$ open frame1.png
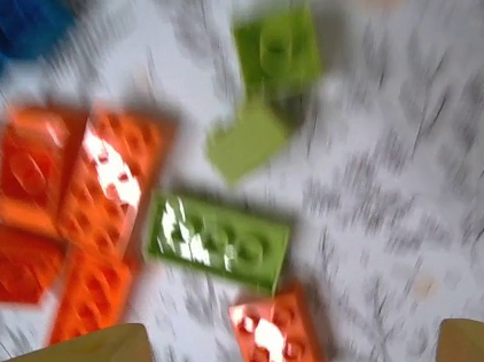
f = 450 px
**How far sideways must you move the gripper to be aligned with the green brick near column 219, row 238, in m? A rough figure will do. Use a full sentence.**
The side-to-side move that centers the gripper on the green brick near column 219, row 238 is 0.03m to the left.

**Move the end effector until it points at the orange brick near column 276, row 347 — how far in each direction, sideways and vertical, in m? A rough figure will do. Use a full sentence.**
To center the orange brick near column 276, row 347 on the tool axis, the gripper moves 0.01m to the left and 0.09m down.

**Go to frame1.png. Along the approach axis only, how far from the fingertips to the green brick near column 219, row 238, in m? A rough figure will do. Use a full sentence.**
Ignoring sideways offset, the green brick near column 219, row 238 is ahead of the fingertips along the gripper's pointing direction by 0.10m.

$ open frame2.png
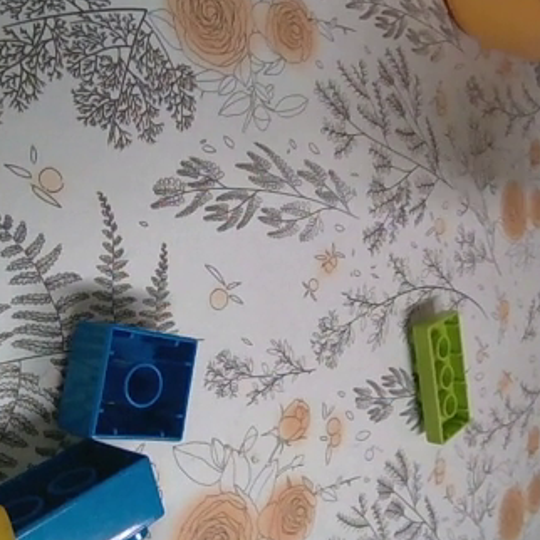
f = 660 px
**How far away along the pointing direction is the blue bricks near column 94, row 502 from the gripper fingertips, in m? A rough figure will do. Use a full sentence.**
In the pointing direction, the distance still to close between the jaws and the blue bricks near column 94, row 502 is 0.06m.

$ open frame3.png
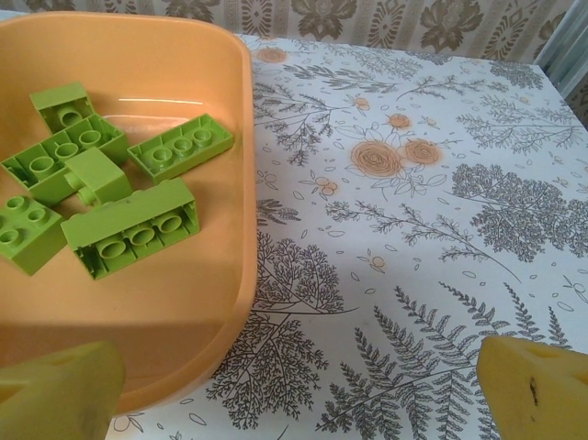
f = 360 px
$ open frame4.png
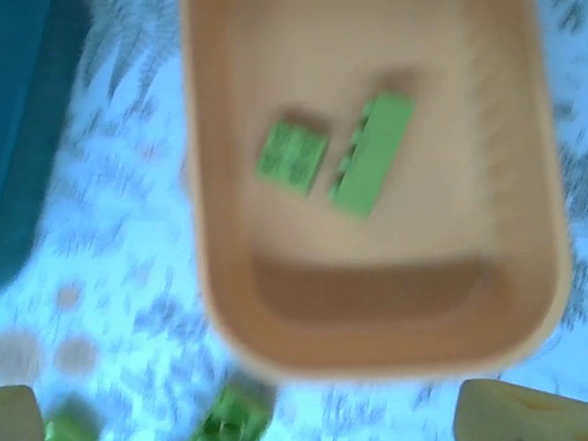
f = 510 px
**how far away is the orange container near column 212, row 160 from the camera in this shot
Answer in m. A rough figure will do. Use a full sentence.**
The z-distance from the camera to the orange container near column 212, row 160 is 0.27m.

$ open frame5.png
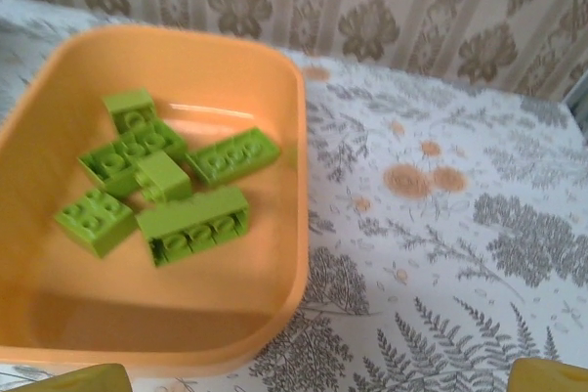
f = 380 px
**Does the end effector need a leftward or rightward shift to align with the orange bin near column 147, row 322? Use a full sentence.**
To reach the orange bin near column 147, row 322, the hand has to go left.

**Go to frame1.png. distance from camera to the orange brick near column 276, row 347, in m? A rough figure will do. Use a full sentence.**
Along the camera's viewing axis, the orange brick near column 276, row 347 is 0.20m out.

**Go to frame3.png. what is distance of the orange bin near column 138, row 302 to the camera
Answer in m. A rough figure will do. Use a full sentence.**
The distance between the lens and the orange bin near column 138, row 302 is 0.19m.

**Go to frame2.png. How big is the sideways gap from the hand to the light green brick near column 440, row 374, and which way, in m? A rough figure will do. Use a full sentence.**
Seen from the wrist camera, the light green brick near column 440, row 374 is offset from the fingertips by 0.06m to the right.

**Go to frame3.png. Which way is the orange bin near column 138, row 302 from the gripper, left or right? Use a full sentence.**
Relative to the gripper, the orange bin near column 138, row 302 is on the left.

